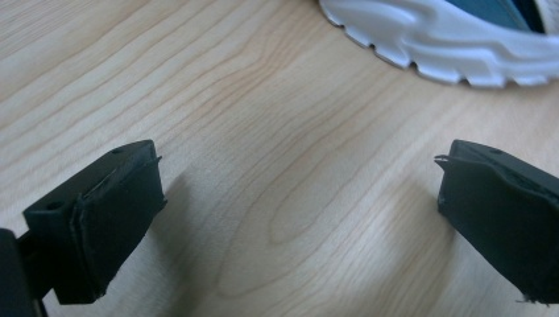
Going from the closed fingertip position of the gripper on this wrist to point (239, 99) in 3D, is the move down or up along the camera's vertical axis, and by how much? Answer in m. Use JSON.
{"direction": "up", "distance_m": 0.026}

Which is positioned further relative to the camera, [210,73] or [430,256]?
[210,73]

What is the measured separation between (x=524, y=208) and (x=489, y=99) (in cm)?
7.4

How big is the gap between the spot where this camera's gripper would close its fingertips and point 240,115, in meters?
0.03

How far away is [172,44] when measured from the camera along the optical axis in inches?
4.88

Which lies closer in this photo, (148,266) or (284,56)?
(148,266)

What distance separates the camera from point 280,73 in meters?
0.12

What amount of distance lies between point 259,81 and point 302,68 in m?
0.02

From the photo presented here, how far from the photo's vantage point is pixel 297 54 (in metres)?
0.12

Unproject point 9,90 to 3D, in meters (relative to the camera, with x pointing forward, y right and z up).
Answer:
(0.113, -0.107, 0.027)

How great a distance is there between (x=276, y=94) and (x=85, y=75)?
7.9 centimetres

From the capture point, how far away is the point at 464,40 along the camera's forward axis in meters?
0.11

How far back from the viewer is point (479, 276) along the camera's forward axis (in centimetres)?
9.4

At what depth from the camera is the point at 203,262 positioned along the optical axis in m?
0.09

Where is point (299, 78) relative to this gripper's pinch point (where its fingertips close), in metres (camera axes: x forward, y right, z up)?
(0.007, -0.001, 0.035)

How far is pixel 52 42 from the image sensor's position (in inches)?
4.80

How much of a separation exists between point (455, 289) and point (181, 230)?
0.09 m

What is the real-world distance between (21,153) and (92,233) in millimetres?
73

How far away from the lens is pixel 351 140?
110 mm

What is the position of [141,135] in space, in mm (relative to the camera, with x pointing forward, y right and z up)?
(109, -53, 9)

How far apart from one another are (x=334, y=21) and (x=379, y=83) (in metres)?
0.04

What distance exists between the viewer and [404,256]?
0.10 metres

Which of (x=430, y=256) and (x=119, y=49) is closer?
(x=430, y=256)

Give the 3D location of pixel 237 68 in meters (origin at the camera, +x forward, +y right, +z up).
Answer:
(0.120, -0.018, 0.038)

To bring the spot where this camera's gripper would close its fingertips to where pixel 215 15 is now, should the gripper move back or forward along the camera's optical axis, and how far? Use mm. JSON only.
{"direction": "forward", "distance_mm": 18}
